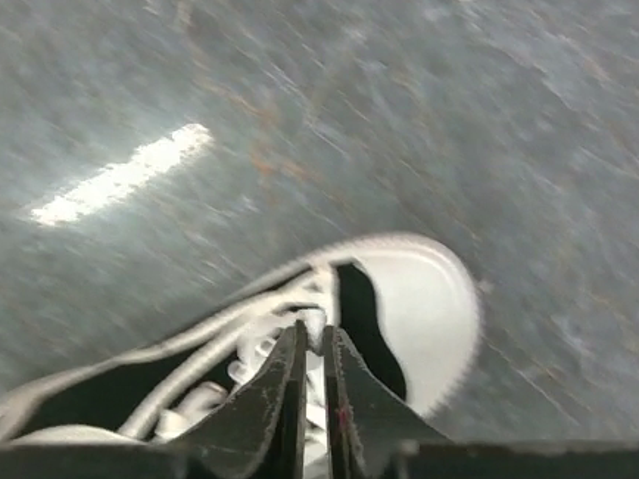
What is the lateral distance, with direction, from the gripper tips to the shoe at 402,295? 3.8 cm right, more or less.
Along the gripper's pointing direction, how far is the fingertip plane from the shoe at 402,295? 7.3 cm from the fingertips.
